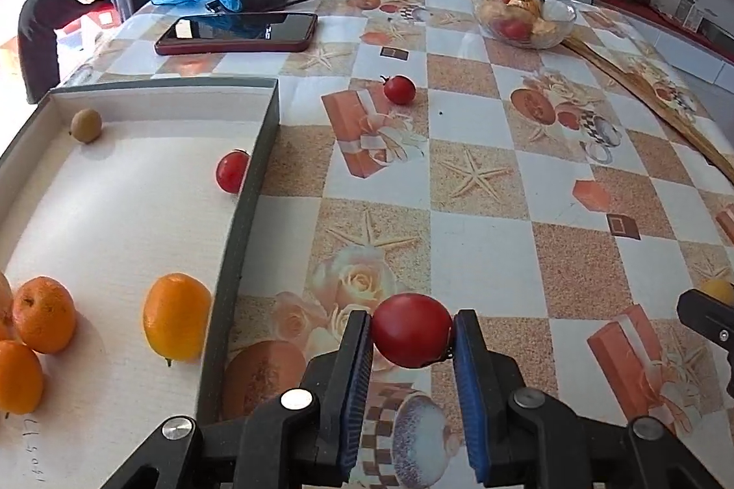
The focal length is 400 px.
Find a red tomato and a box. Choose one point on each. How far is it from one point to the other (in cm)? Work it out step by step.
Red tomato: pixel (411, 330), depth ≈ 10.6 cm
Box: pixel (254, 176), depth ≈ 20.4 cm
Offset across the image ≈ 10.1 cm
Depth offset = 20.4 − 10.6 = 9.8 cm
Straight-line distance = √(offset across the image² + depth offset²) = √(10.1² + 9.8²) = 14.1 cm
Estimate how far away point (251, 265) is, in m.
0.194
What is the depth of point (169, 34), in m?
0.320
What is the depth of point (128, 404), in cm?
13.3
